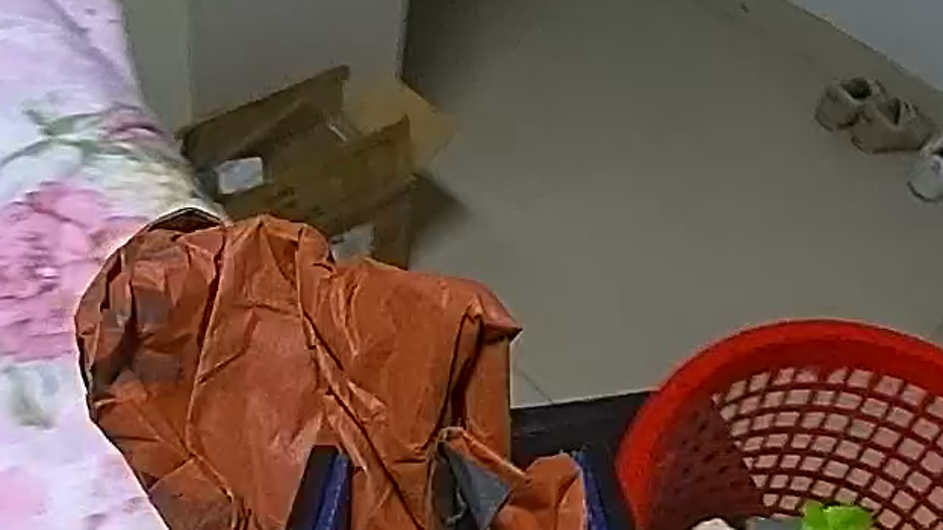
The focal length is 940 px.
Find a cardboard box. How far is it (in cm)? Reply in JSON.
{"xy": [336, 149], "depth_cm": 106.7}
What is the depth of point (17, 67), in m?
0.377
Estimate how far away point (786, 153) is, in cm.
163.7
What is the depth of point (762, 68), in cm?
186.1
